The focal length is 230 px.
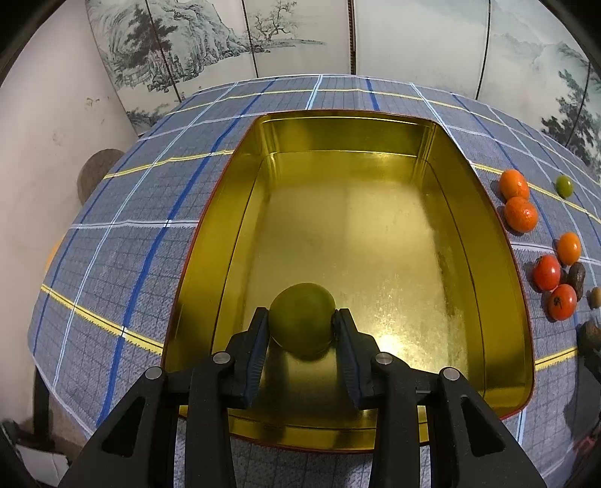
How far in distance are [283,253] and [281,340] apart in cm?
7.0

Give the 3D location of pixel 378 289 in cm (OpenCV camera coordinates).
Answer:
(5.0, 2.3, 14.2)

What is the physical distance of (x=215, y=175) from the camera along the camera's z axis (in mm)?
225

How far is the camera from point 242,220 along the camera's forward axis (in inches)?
7.00

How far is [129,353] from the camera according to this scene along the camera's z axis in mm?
129

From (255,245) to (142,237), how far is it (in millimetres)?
129

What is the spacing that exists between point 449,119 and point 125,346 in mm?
496

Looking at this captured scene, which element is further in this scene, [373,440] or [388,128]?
[388,128]

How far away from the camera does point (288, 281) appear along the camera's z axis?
15.0cm

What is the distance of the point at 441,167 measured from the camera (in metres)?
0.173

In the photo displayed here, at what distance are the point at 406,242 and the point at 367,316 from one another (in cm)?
6.5

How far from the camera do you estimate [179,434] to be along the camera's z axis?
9.9cm

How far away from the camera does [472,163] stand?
0.205 meters

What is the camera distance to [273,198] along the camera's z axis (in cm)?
19.2

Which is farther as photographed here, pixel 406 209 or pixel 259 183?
pixel 259 183

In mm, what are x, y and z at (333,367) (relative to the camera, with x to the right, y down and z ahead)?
(18, 64, 119)

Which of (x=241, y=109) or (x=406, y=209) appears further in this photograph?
(x=241, y=109)

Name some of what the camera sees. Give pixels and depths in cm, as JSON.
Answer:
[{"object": "green fruit", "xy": [302, 319], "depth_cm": 10.2}, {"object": "gold-lined tin", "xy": [488, 240], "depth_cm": 11.3}]
